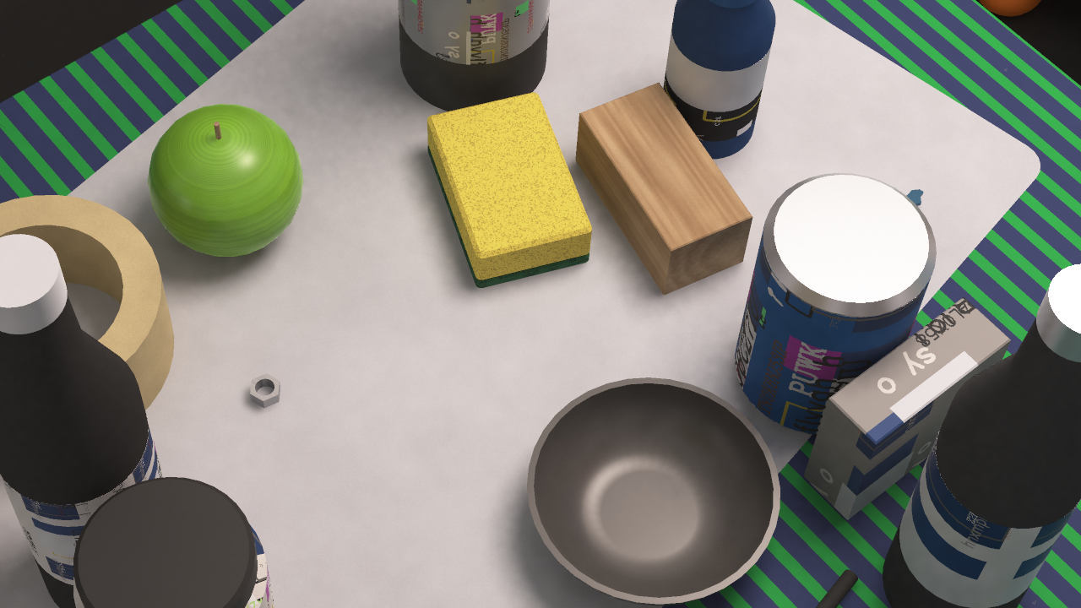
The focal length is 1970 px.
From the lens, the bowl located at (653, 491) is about 89 centimeters away.
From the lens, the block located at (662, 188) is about 93 centimeters away.
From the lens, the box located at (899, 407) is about 83 centimeters away.
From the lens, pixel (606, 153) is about 94 centimeters away.
